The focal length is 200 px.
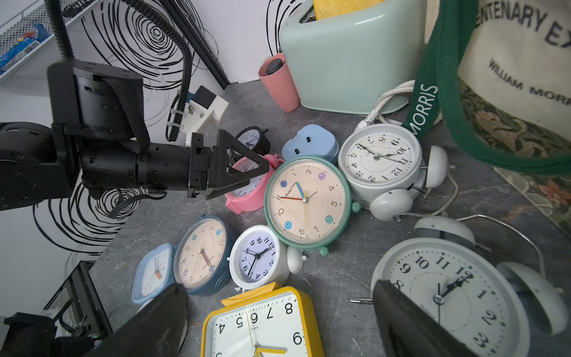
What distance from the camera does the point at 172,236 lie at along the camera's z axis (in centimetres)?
45.8

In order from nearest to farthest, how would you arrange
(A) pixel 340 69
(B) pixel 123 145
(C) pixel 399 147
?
(B) pixel 123 145 < (C) pixel 399 147 < (A) pixel 340 69

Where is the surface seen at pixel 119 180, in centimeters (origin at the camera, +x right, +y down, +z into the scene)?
(-18.2, 0.3, 22.6)

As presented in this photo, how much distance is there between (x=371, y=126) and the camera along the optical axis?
29.7 cm

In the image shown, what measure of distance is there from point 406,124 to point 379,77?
80 millimetres

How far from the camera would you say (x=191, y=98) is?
27.8cm

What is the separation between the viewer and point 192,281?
0.329 meters

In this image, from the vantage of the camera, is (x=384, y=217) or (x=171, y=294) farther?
(x=384, y=217)

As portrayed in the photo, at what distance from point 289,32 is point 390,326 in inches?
15.36

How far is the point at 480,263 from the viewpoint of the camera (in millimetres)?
172

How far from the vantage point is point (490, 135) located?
0.182m

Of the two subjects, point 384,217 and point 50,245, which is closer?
point 384,217

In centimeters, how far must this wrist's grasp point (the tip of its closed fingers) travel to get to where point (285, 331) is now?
18.0

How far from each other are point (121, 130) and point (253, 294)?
23.2 centimetres

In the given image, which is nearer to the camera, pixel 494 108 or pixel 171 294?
pixel 171 294

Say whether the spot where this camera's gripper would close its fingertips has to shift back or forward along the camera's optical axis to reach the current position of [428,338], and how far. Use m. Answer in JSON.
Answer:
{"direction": "back", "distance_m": 0.034}

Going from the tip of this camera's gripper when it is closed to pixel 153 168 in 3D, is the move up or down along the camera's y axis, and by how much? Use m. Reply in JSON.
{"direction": "up", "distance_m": 0.061}

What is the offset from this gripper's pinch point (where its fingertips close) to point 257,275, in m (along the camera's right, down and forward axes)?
(-0.031, 0.080, 0.189)

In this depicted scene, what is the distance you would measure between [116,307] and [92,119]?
418mm

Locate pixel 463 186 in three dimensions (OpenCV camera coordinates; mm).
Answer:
(233, 11, 252)

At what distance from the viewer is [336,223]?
0.255 m

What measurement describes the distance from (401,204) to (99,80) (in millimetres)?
329

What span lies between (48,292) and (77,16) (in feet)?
2.152

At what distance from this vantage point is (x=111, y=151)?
8.60 inches

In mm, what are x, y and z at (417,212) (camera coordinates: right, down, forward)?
(179, 42, 259)

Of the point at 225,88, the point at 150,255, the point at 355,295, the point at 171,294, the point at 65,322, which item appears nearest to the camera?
the point at 171,294

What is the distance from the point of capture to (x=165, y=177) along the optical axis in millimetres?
240
